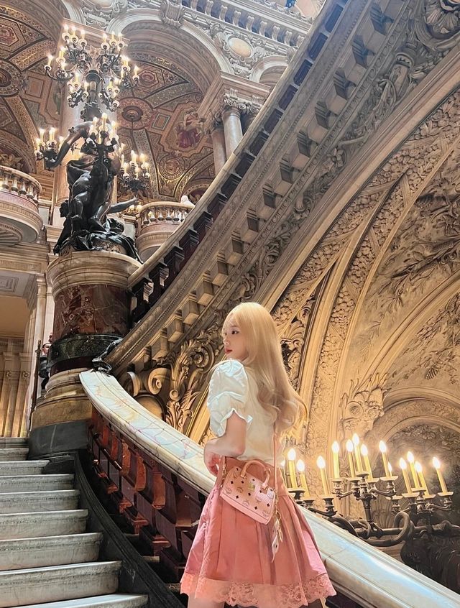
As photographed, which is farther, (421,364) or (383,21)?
(421,364)

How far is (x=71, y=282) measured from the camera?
424 centimetres

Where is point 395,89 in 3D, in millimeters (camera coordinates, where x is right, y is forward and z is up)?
(961, 2682, 1245)

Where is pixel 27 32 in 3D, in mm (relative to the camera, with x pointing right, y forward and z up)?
(-5401, 12336, 7243)

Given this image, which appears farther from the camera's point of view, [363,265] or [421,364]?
[421,364]

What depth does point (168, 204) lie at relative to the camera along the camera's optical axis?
12.8 meters

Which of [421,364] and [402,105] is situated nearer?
[402,105]

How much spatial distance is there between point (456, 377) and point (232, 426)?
16.8 feet

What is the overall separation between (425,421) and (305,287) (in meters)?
3.79

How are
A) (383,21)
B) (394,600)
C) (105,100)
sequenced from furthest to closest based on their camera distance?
(105,100) > (383,21) > (394,600)

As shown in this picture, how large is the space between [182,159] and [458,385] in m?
13.3

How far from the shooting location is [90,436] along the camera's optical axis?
134 inches

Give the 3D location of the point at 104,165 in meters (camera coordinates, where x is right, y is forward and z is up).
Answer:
(-1.28, 4.70, 1.41)

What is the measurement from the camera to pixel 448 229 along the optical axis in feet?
12.1

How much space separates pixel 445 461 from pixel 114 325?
525 centimetres

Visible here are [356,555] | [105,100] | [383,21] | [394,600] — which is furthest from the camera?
[105,100]

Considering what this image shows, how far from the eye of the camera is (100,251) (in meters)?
4.31

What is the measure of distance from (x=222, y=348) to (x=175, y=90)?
41.8ft

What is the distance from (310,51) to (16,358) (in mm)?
13209

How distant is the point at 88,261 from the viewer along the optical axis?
4.22 metres

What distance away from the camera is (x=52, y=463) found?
132 inches

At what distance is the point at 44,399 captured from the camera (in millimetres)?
3982

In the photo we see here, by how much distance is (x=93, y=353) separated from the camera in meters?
3.99
